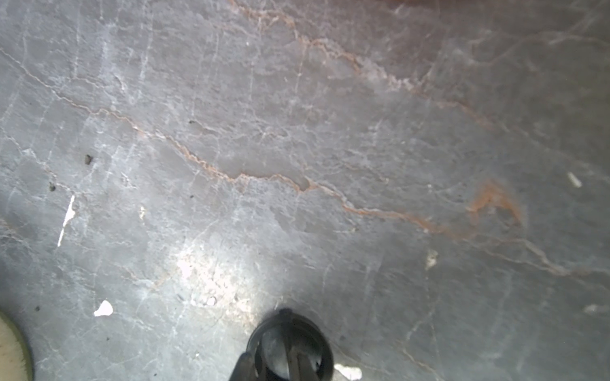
sensor-to-point at (7, 335) distance: 11.4 cm
depth at the point at (333, 345): 11.2 cm
the point at (9, 370) depth estimate: 11.0 cm
